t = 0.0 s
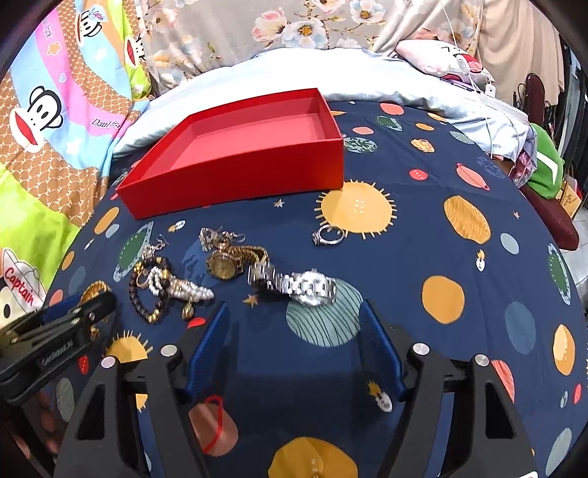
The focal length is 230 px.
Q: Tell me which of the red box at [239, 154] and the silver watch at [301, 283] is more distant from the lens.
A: the red box
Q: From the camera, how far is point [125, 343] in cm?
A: 13.3 cm
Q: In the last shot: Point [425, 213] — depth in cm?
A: 17.6 cm
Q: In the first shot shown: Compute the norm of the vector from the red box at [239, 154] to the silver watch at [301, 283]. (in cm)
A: 11.5 cm
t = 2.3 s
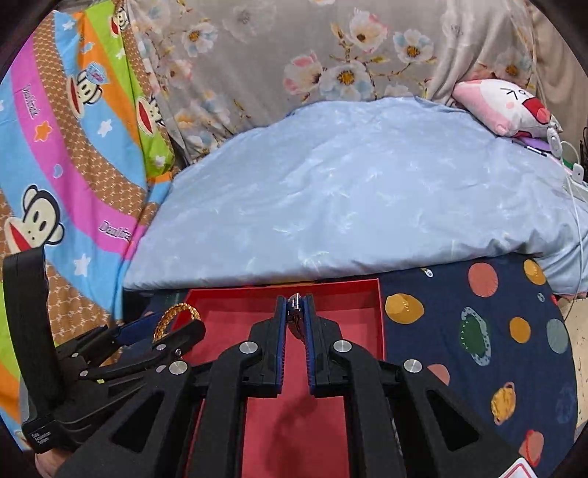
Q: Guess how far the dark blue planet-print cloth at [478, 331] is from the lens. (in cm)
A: 17.1 cm
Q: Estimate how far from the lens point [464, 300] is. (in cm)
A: 20.2 cm
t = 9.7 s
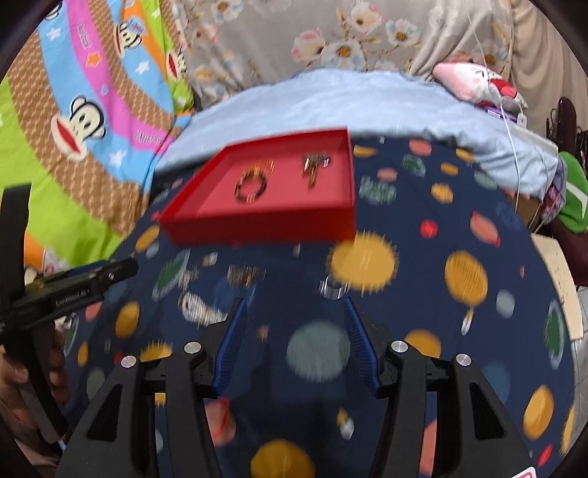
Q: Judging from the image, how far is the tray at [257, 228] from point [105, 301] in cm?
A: 26.5 cm
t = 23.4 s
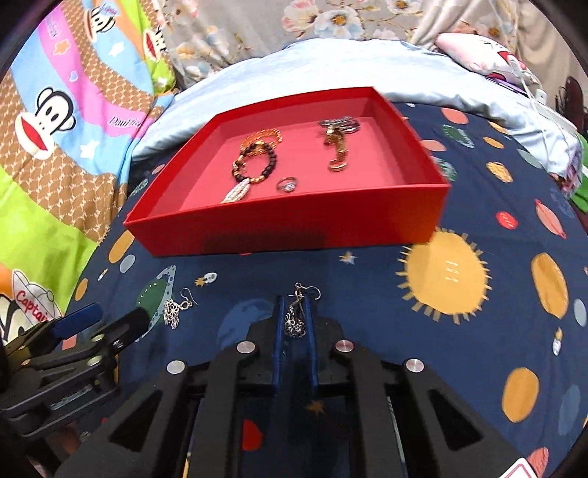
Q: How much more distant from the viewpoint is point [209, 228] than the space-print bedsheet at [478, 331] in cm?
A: 5.1 cm
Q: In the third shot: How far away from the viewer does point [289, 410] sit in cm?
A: 13.6 cm
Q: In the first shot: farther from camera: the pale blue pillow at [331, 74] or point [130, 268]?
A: the pale blue pillow at [331, 74]
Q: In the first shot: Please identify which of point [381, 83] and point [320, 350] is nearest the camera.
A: point [320, 350]
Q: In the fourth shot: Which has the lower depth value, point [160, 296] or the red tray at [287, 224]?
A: the red tray at [287, 224]
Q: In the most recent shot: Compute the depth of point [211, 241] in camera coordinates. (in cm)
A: 16.2 cm
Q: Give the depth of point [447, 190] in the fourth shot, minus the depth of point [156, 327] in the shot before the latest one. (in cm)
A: -10.4 cm
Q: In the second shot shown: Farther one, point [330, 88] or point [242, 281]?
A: point [330, 88]
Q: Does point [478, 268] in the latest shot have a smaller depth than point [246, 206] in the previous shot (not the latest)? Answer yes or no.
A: yes
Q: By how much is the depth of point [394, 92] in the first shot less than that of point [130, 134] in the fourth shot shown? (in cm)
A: 5.5 cm
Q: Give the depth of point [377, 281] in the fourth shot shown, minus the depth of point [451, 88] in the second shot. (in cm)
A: -44.2 cm
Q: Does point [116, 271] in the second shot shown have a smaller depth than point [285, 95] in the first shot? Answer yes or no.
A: no
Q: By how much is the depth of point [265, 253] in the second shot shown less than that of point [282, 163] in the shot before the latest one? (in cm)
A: 8.1 cm
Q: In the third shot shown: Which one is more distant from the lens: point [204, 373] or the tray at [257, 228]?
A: the tray at [257, 228]
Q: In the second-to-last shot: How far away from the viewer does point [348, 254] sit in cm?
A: 22.4 cm
